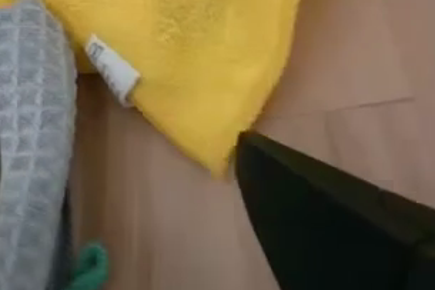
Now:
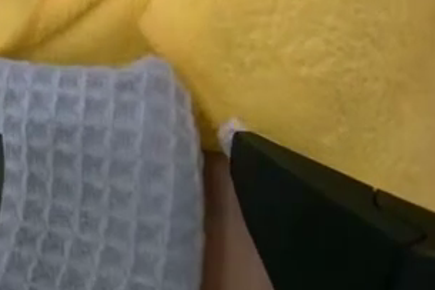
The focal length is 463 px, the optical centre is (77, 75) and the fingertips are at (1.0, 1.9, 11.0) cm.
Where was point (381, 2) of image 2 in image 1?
out of view
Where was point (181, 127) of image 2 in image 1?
[51, 43]
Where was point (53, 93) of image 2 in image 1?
out of view
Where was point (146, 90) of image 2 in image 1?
[20, 19]
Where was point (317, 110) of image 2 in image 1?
[152, 18]
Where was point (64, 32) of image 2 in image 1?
out of view
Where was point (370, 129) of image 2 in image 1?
[200, 29]
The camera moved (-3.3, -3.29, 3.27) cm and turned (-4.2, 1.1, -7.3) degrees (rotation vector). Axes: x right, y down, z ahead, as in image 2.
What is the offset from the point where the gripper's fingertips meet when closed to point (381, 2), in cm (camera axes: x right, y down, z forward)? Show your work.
In image 1: out of view, so can't triangulate
Depth by eye ≈ 10.7 cm
Right of the camera = (x − centre x) × depth / focal length = (381 − 77) × 10.7 / 463 = 7.0 cm
Down from the camera = (y − centre y) × depth / focal length = (2 − 75) × 10.7 / 463 = -1.7 cm
From the fingertips = (right, down, depth) − fingertips = (7.0, -1.7, 10.7) − (1.0, 1.9, 11.0) = (6.0, -3.6, -0.3) cm
Between the fingers? no
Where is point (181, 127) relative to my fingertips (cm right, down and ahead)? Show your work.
In image 1: (51, 43)
Lens distortion: small
Corrected for the turn = (51, 43) rotated by (4.2, -1.1, 7.3) degrees = (48, 5)
Parallax in x = 48 − 181 = -133 px
Pixels from centre = 48 − 77 = -29 px
Depth = (focal length × move right − pixels from centre × move ahead) / parallax = (463 × (-3.3) − (-29) × 3.27) / (-133) = (-1527.9 − (-94.83)) / (-133) = -1433.07 / (-133) = 10.8 cm
Right of the camera = (x − centre x) × depth / focal length = (181 − 77) × 10.8 / 463 = 2.4 cm
Down from the camera = (y − centre y) × depth / focal length = (127 − 75) × 10.8 / 463 = 1.2 cm
From the fingertips = (right, down, depth) − fingertips = (2.4, 1.2, 10.8) − (1.0, 1.9, 11.0) = (1.4, -0.7, -0.2) cm
Between the fingers? yes
